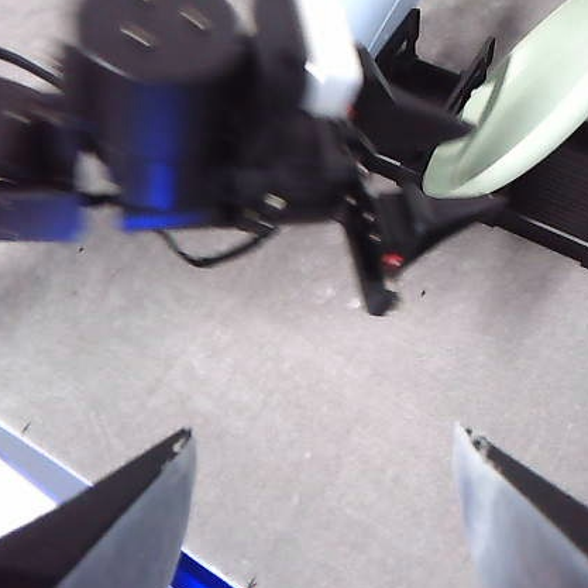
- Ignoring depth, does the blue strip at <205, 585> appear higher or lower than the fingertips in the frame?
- lower
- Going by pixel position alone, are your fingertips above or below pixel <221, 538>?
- above
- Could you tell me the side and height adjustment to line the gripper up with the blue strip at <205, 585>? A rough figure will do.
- left by 9cm / down by 26cm
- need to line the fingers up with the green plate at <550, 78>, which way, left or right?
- right
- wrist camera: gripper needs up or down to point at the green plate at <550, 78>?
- up
